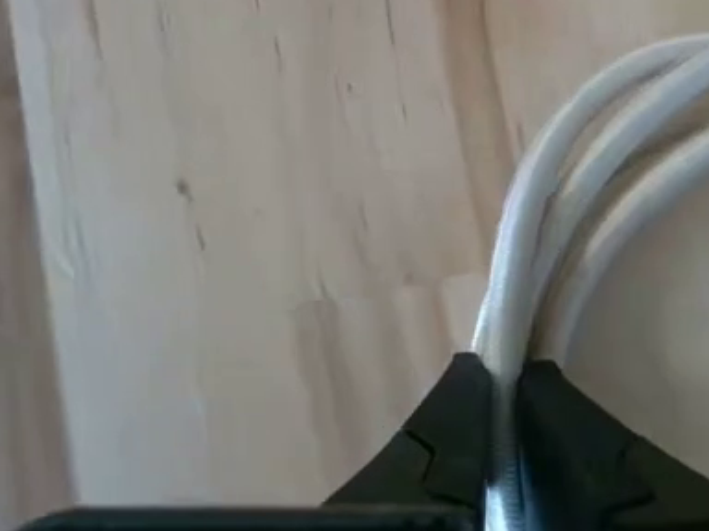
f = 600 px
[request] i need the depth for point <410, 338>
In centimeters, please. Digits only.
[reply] 9.9
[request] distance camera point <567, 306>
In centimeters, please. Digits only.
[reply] 9.5
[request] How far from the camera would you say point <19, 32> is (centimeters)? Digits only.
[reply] 11.5
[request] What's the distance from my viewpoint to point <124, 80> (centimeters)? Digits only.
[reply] 11.1
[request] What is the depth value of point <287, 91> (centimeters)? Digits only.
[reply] 10.6
